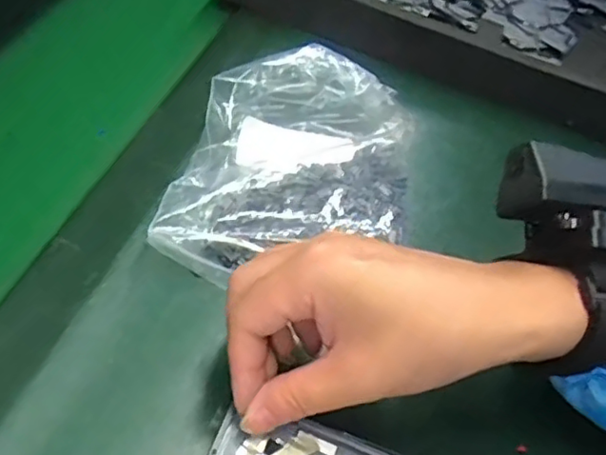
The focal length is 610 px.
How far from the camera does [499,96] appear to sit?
18.80 inches

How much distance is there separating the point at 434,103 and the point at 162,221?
24.5cm

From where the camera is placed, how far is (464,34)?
471 millimetres

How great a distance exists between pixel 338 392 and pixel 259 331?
40 mm

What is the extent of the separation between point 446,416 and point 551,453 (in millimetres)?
53

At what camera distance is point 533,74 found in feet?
1.523

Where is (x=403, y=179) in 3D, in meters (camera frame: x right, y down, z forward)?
(0.067, -0.032, 0.412)

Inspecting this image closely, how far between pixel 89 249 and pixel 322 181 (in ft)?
0.478

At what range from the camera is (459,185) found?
1.424 feet

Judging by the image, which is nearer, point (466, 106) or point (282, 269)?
point (282, 269)

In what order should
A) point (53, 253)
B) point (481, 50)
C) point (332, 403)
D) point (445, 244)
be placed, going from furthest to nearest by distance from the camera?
point (481, 50)
point (445, 244)
point (53, 253)
point (332, 403)

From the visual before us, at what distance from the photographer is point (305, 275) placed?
23.9cm

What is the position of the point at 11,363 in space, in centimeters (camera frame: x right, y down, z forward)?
(-13.9, 6.5, 28.7)

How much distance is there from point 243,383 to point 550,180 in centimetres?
15.0

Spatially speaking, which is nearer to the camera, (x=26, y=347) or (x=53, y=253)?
(x=26, y=347)

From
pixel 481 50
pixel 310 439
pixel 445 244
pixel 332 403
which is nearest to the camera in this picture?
pixel 332 403

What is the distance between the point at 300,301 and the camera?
0.788ft

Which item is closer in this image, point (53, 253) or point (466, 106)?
point (53, 253)

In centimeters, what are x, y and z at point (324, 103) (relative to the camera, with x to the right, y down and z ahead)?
(1.4, -8.3, 41.4)

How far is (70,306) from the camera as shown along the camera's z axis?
31.2 centimetres

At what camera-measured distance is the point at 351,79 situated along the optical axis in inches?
15.95

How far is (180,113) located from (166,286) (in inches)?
5.28

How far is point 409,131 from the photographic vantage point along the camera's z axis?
17.25 inches
